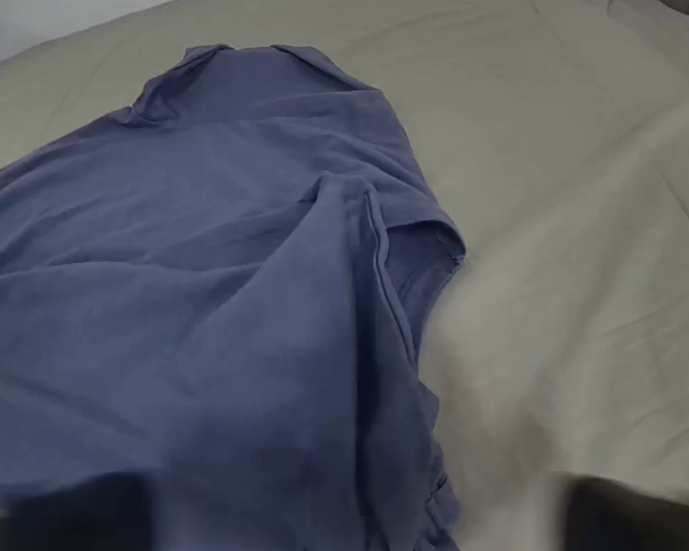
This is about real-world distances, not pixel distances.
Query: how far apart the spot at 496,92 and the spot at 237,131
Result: 22.2 cm or so.
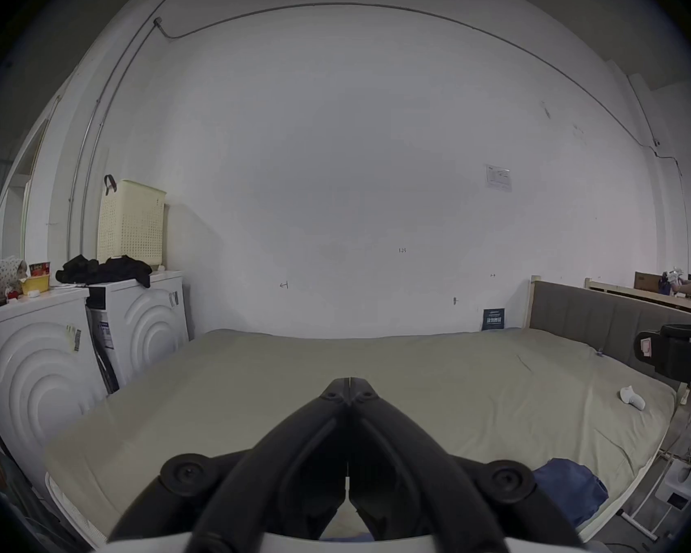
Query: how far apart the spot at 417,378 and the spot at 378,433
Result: 76.9 cm or so.
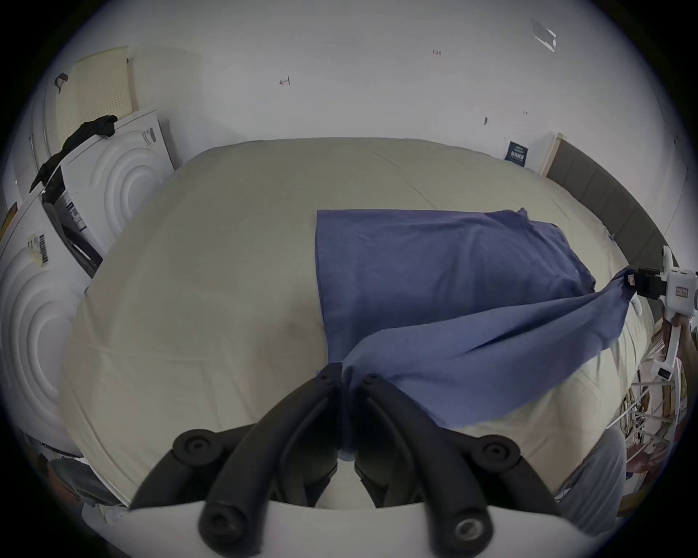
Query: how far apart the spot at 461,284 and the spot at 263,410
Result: 27.8 cm or so.
